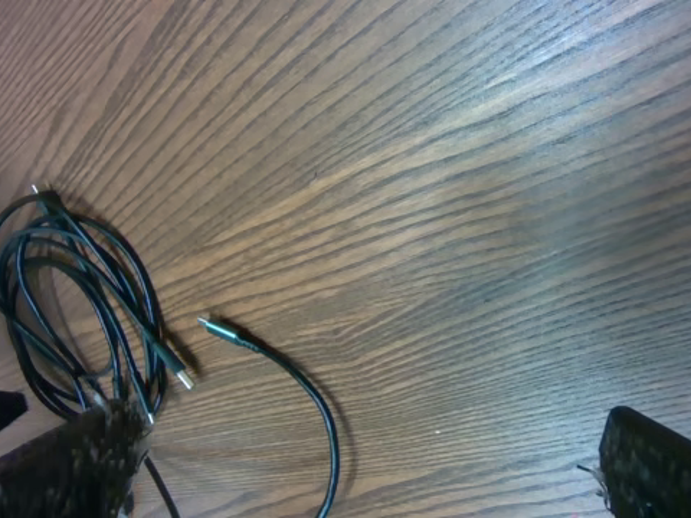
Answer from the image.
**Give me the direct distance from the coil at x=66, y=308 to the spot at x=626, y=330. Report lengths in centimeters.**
37.8 cm

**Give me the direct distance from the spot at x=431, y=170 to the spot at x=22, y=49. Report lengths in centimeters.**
28.1 cm

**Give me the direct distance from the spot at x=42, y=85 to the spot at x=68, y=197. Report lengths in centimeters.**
7.2 cm

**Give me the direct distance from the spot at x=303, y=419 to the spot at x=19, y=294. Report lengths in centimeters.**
27.7 cm

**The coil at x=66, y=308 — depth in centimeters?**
37.1 cm

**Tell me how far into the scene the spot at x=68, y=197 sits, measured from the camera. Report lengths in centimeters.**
32.9 cm

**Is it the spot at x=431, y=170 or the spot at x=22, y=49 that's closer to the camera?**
the spot at x=431, y=170

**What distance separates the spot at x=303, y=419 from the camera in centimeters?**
28.1 cm

